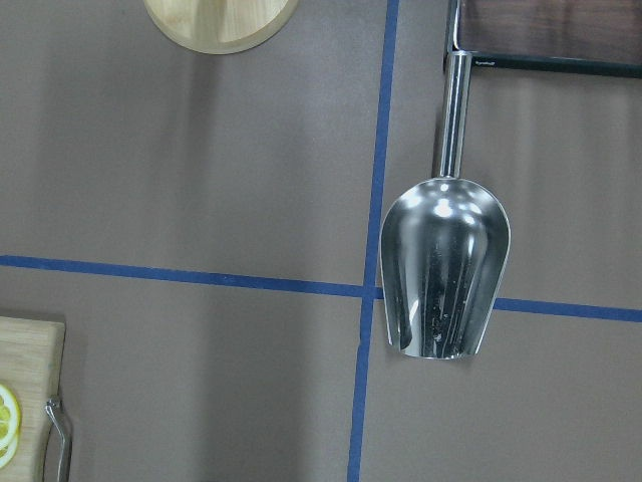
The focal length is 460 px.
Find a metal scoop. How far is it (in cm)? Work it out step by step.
Pixel: (446, 231)
Endpoints: (403, 194), (507, 223)
Span in the image = √((507 − 403)² + (223 − 194)²) = 108 px
True span ≈ 8.1 cm
Depth = focal length × true span ÷ span in the image = 460 × 8.1 ÷ 108 = 34.5 cm
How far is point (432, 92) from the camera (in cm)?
40.4
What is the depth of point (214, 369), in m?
0.397
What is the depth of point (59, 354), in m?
0.399
